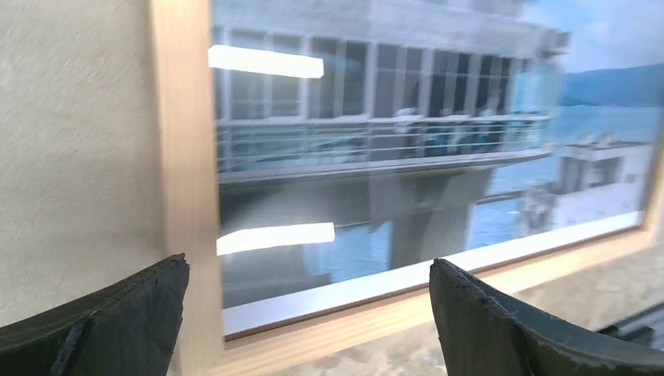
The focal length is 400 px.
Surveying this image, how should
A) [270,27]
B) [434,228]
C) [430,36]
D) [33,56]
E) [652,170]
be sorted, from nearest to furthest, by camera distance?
1. [33,56]
2. [270,27]
3. [430,36]
4. [434,228]
5. [652,170]

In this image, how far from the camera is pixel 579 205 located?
12.99 inches

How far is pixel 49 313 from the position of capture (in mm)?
88

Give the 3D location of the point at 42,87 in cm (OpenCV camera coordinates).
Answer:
(-10.3, -3.6, 14.0)

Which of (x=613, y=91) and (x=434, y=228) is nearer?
(x=434, y=228)

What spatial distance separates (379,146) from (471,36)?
0.284 ft

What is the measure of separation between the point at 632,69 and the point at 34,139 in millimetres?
405

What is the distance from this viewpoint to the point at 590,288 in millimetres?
384

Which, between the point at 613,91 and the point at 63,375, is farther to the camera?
the point at 613,91

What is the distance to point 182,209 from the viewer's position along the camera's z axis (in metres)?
0.16

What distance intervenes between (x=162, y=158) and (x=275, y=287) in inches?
3.39

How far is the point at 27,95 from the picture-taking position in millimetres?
139

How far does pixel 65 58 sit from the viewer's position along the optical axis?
0.466 ft

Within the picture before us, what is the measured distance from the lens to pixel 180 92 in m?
0.15

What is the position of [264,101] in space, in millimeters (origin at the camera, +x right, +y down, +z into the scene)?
(-30, -38, 178)

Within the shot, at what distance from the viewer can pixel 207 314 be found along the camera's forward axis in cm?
18.0

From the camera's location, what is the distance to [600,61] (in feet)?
0.98

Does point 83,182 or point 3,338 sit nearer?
point 3,338

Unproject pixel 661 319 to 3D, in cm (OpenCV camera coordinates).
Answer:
(42.1, 16.8, 49.6)

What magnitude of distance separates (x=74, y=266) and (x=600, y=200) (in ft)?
1.28

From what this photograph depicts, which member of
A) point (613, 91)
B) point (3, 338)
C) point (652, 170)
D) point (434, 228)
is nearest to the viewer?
point (3, 338)

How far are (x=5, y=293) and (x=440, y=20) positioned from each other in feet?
0.78

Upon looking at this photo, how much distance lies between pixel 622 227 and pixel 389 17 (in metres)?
0.33
